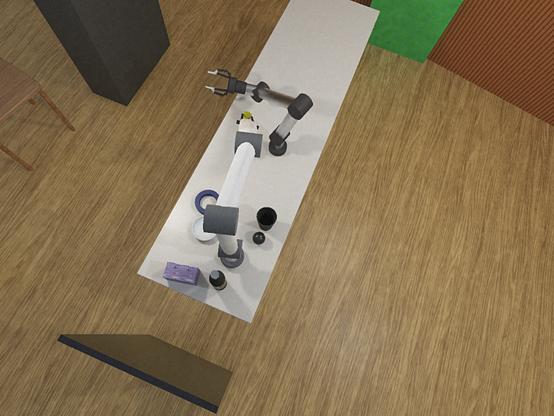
the spot at (x=111, y=295) distance from lens:
2.06 m
d(the bottle at (x=217, y=280), the cup at (x=266, y=218)):
0.39 m
more distant: the spot at (x=361, y=93) or the cup at (x=266, y=218):
the spot at (x=361, y=93)
the spot at (x=254, y=163) depth from viewpoint:
1.64 m
